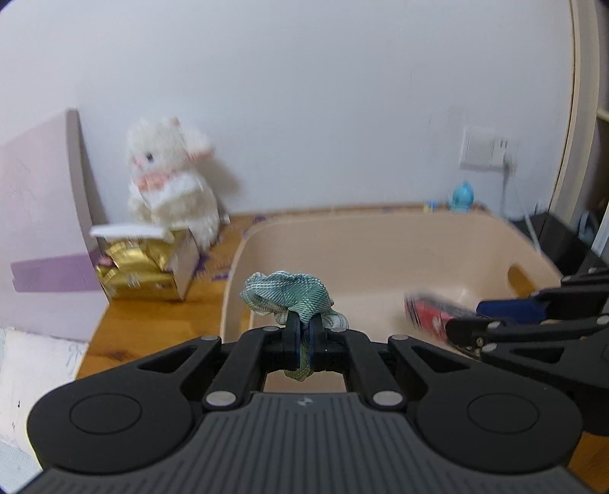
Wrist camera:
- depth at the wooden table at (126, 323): 32 cm.
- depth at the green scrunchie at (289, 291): 15 cm.
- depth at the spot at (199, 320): 33 cm.
